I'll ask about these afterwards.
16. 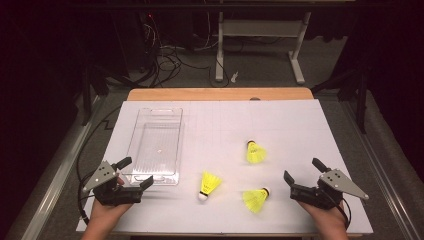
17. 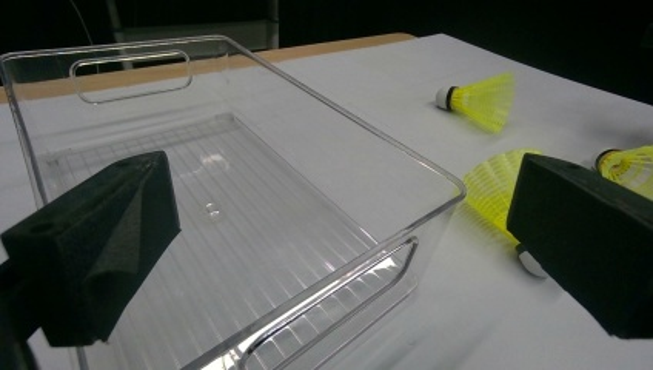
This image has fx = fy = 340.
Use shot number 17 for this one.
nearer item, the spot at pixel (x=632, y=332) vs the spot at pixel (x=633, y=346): the spot at pixel (x=632, y=332)
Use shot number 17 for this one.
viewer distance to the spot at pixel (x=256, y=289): 0.304 metres
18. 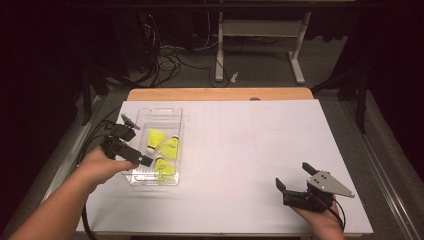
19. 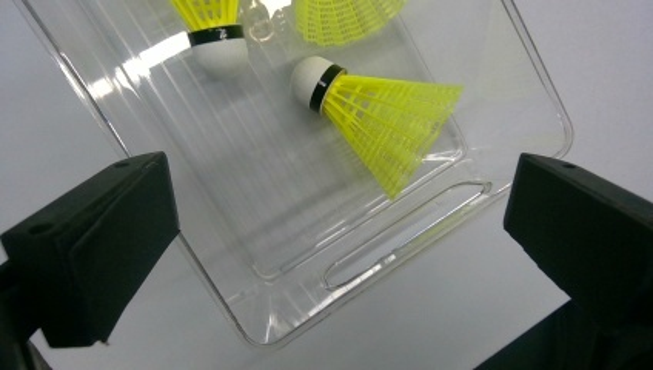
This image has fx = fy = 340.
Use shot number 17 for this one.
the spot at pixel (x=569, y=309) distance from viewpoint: 0.329 metres
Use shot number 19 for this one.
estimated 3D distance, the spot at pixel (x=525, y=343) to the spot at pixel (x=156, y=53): 0.331 metres
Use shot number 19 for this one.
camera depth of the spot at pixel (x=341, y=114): 0.200 metres
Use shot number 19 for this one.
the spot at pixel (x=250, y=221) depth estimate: 0.206 metres
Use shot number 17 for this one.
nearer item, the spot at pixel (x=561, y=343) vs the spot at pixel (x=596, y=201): the spot at pixel (x=596, y=201)
